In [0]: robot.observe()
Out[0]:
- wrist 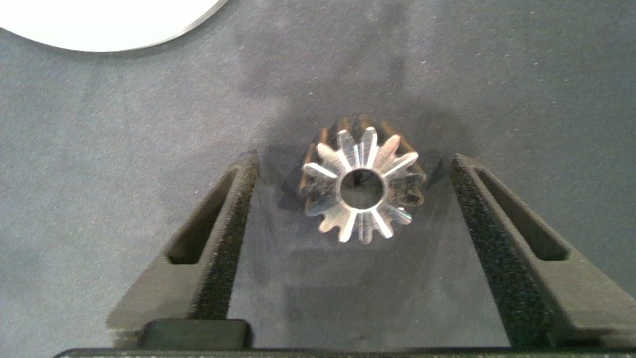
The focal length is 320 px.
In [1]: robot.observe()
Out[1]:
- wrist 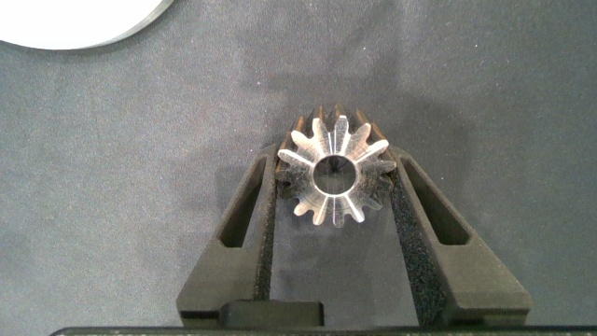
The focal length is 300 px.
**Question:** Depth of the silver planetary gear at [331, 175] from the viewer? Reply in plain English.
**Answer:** 118 millimetres or so.

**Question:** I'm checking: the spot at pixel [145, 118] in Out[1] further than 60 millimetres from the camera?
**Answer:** Yes

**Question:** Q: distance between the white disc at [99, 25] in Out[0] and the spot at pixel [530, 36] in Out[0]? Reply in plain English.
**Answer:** About 150 millimetres, straight-line.

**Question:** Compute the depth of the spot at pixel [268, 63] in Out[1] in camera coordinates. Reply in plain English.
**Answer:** Roughly 116 millimetres.

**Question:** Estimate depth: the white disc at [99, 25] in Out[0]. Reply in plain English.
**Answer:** 113 millimetres or so.

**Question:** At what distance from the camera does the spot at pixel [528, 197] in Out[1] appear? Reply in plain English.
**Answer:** Around 127 millimetres.

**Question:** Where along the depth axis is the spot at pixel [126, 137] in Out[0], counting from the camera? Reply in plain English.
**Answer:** Its depth is about 131 millimetres.

